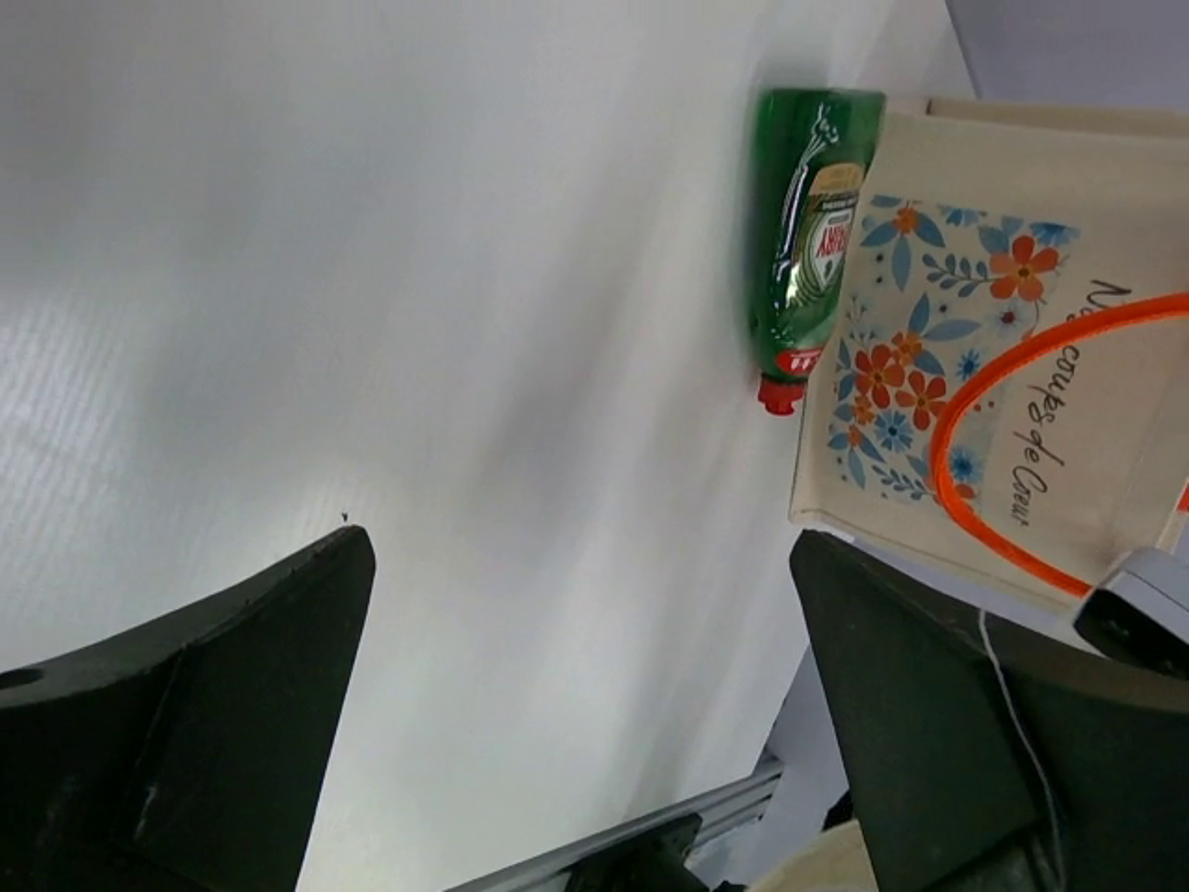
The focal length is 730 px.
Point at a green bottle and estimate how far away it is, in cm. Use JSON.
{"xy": [820, 134], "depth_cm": 39.5}
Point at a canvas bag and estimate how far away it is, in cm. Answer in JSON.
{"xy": [1006, 227], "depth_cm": 44.6}
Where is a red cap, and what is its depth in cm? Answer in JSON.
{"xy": [777, 394], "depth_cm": 49.4}
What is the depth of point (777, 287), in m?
0.44
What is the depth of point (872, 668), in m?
0.11
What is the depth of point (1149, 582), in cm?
23.0
